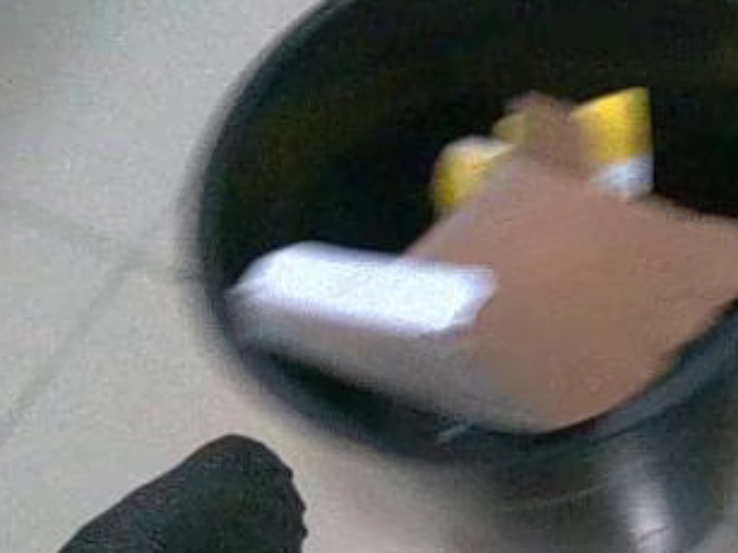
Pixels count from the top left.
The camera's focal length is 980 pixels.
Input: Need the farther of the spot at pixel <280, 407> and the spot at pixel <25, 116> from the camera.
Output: the spot at pixel <25, 116>
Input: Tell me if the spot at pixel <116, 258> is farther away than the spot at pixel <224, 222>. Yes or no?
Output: yes
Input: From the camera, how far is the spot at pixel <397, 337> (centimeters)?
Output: about 28.1 cm
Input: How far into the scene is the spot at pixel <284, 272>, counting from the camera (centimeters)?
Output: about 32.0 cm
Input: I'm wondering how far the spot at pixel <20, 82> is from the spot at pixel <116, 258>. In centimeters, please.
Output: about 23.5 cm
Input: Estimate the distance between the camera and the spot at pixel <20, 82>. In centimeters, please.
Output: about 93.8 cm
